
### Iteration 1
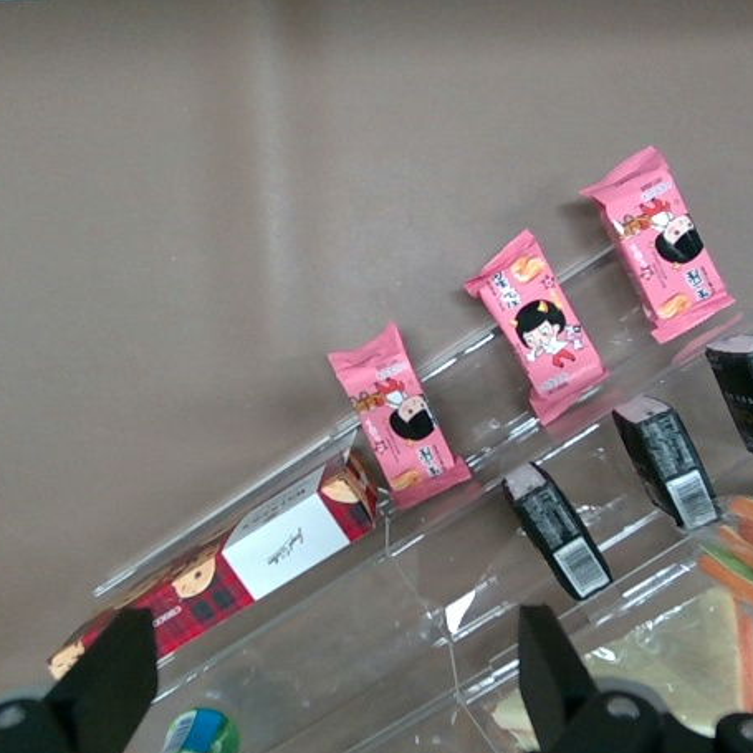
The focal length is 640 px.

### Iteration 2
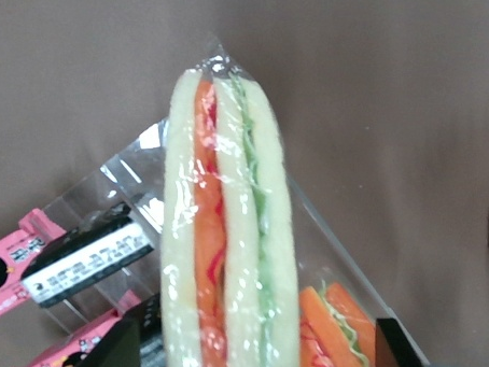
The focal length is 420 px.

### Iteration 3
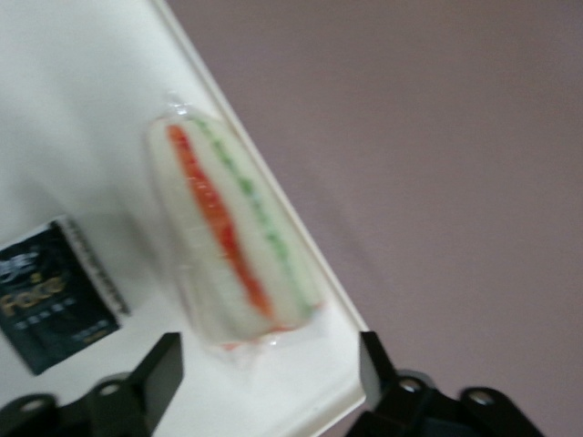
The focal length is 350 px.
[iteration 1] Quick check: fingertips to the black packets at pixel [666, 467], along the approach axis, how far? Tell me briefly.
The black packets at pixel [666, 467]: 20.7 centimetres.
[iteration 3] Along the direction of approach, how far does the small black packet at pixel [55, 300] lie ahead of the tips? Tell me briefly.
It's 3.8 centimetres.
